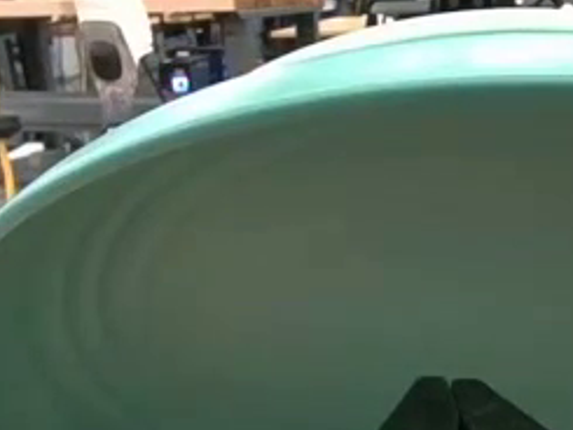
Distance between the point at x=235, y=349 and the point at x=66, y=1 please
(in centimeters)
250 centimeters.

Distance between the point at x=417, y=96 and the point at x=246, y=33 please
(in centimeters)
241 centimeters.

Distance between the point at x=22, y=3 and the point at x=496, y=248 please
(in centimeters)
262 centimeters.

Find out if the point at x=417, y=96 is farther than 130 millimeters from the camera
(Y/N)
N.

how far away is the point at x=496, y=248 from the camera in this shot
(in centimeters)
15 centimeters.

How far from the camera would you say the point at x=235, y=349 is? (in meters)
0.17 meters.

